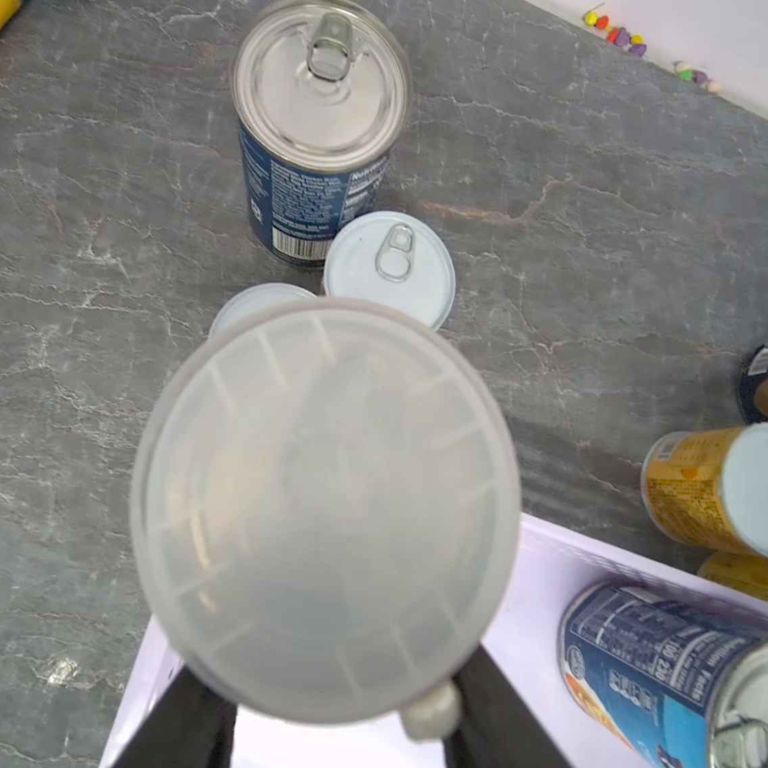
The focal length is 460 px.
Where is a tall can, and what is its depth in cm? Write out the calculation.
Position in the image: (322, 69)
Edges: (232, 97), (388, 160)
Apparent span = √((388 − 232)² + (160 − 97)²) = 168 px
Actual span ≈ 7.7 cm
Depth = focal length × actual span / apparent span = 460 × 7.7 / 168 = 21.1 cm
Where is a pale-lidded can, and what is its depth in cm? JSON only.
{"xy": [738, 708], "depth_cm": 19.9}
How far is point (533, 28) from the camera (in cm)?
36.5
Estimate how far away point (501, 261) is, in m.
0.334
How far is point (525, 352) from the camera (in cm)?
32.7
